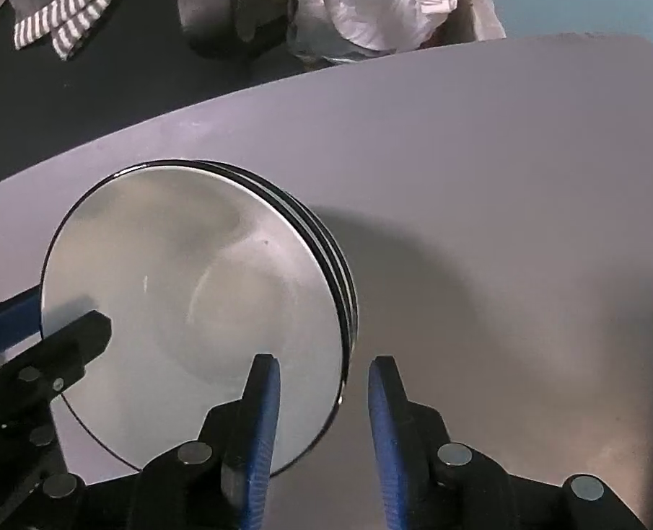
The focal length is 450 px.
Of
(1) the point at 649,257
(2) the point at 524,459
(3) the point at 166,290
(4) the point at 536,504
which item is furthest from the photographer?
(2) the point at 524,459

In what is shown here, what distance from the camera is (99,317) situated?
0.147 meters

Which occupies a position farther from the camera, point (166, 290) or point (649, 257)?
point (649, 257)

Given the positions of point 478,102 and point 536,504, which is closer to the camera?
point 536,504

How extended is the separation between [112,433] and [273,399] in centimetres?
7.8

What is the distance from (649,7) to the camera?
0.173 meters

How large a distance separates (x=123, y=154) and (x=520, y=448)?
0.897 ft

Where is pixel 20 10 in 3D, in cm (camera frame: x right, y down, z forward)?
(-43.8, -36.6, 44.7)

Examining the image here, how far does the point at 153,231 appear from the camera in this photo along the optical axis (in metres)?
0.153

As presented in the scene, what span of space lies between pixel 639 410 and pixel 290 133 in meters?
0.245

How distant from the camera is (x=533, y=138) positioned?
19.3cm

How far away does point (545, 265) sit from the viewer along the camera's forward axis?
199mm

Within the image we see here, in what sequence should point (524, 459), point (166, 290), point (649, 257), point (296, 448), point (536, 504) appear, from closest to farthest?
point (536, 504), point (296, 448), point (166, 290), point (649, 257), point (524, 459)

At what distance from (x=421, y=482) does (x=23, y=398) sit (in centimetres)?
10.8

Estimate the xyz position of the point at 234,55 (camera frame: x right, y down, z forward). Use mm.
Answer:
(-75, -170, 327)

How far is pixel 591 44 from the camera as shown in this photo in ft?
0.592

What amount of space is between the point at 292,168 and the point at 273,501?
0.620 ft

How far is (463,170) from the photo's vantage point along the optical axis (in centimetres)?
20.0

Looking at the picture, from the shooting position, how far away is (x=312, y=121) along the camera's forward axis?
208mm

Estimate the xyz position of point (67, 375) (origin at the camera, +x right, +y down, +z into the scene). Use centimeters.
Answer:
(-8.4, 3.6, 12.3)

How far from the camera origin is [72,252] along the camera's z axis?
136 millimetres

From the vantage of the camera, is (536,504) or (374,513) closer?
(536,504)

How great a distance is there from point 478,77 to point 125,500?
0.705 ft
